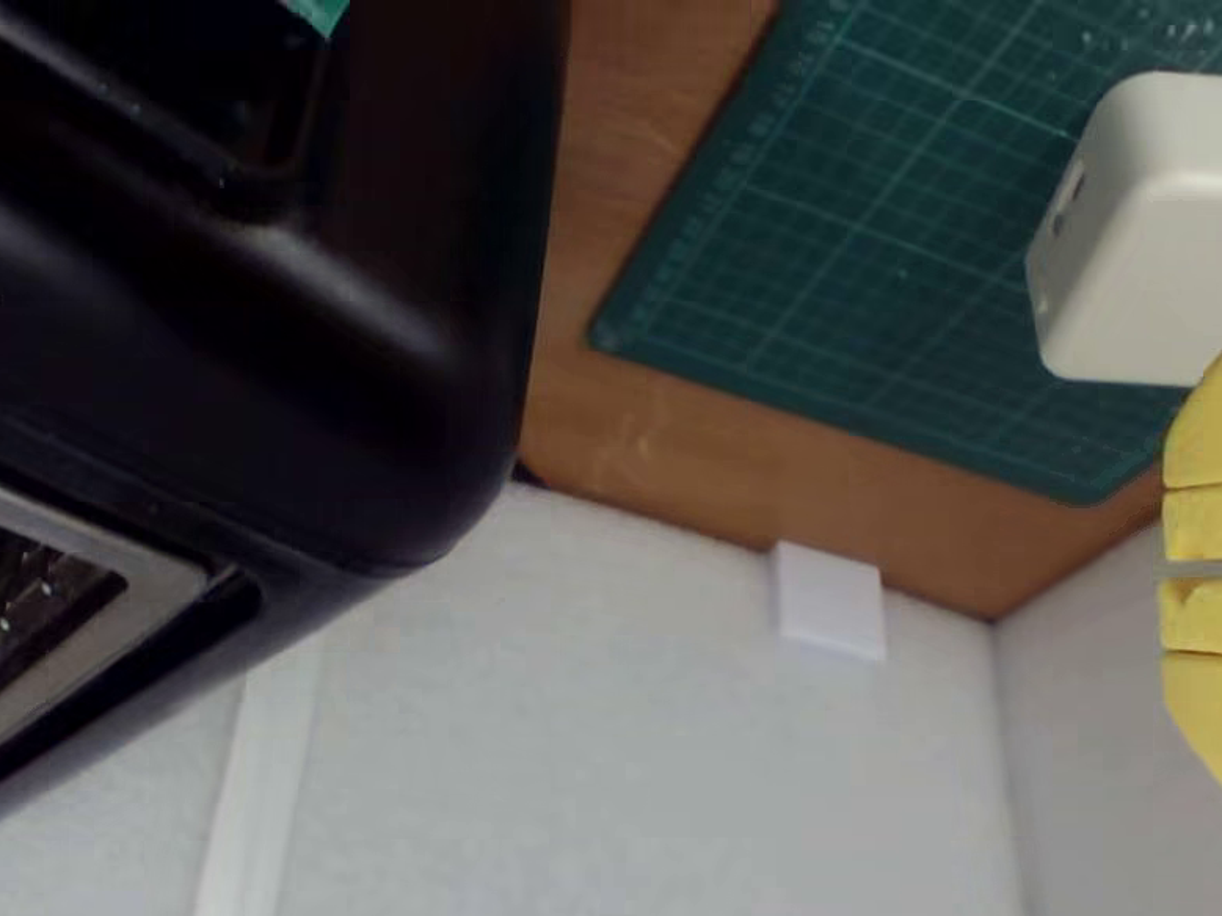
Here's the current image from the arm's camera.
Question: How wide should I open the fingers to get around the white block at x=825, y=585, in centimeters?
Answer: Roughly 8 cm

